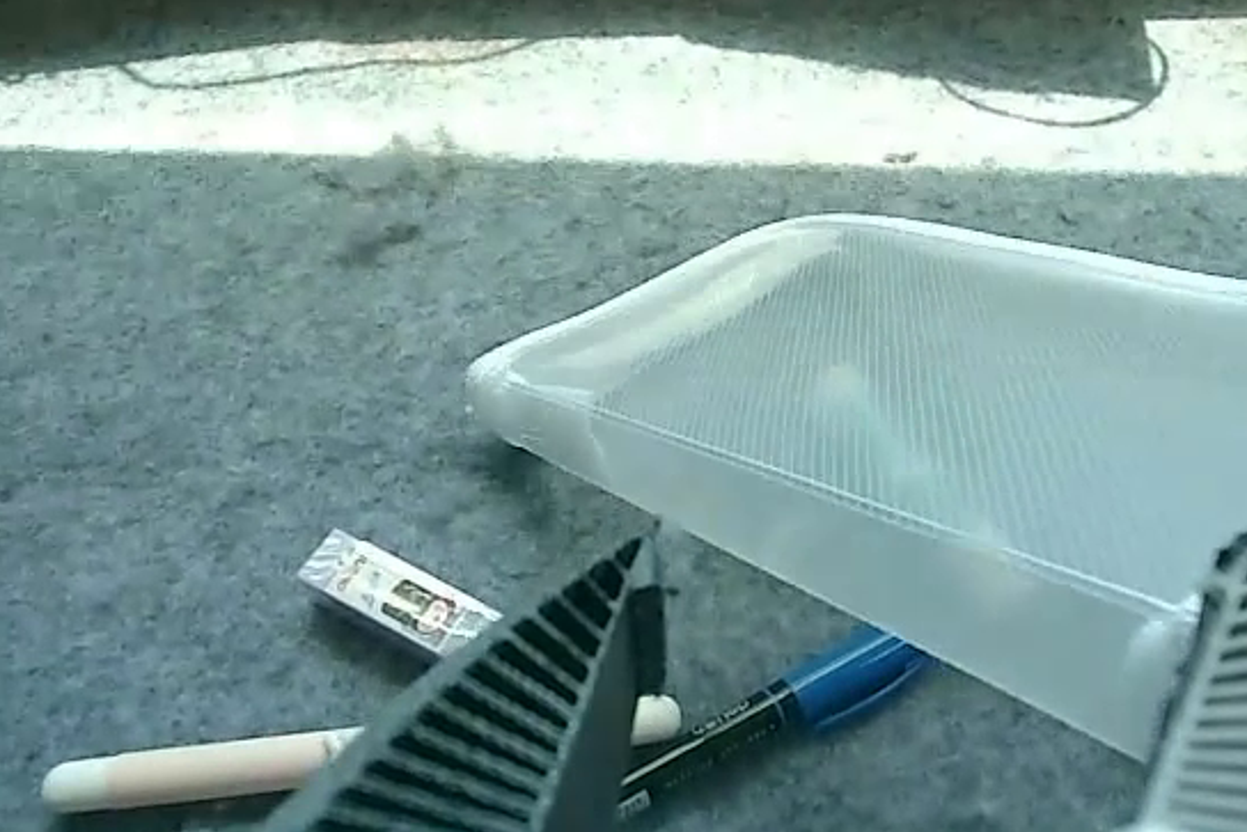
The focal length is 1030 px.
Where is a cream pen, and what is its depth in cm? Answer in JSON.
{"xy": [223, 768], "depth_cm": 24.3}
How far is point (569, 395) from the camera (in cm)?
27.4
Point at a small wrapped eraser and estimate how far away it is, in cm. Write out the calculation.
Pixel: (395, 590)
Edges: (381, 628), (413, 567)
Span in the image = √((413 − 381)² + (628 − 567)²) = 69 px
Real span ≈ 1.7 cm
Distance from the camera = focal length × real span / span in the image = 1030 × 1.7 / 69 = 25.4 cm
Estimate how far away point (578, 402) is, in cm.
27.0
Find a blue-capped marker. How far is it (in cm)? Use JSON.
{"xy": [762, 713], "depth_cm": 25.4}
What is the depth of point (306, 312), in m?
0.335
